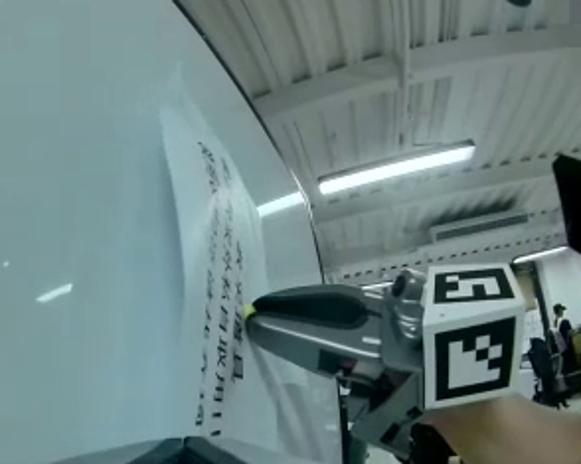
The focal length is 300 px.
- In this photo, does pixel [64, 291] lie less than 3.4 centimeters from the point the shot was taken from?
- No.
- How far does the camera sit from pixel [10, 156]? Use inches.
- Approximately 3.0 inches.
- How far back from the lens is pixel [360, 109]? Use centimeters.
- Estimated at 235.7 centimeters.
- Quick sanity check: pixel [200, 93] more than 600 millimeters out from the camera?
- No.
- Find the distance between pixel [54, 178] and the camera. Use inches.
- Roughly 3.7 inches from the viewpoint.
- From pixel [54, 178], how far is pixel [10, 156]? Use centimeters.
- roughly 2.0 centimeters
